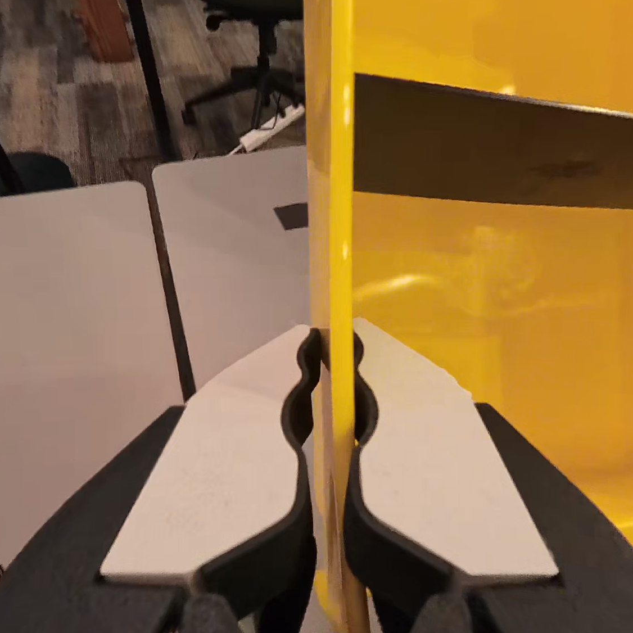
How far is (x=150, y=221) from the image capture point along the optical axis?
0.591 m

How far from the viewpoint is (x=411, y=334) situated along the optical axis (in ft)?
0.621

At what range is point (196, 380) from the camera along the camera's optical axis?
1.410ft

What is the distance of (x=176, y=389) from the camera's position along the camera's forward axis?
433 mm

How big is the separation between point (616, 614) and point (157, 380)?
0.431m

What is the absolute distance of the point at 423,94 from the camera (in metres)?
0.127

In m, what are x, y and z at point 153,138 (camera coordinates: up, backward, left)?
(0.735, -2.043, 0.690)

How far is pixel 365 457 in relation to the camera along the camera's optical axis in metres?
0.079

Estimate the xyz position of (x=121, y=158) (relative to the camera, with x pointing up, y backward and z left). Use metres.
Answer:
(0.617, -1.936, 0.786)

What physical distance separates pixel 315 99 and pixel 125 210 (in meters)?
0.529

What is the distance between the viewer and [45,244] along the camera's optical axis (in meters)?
0.557

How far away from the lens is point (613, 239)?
0.211m

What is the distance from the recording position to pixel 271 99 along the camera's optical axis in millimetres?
2166

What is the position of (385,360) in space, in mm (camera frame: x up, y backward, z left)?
(-11, -106, -17)
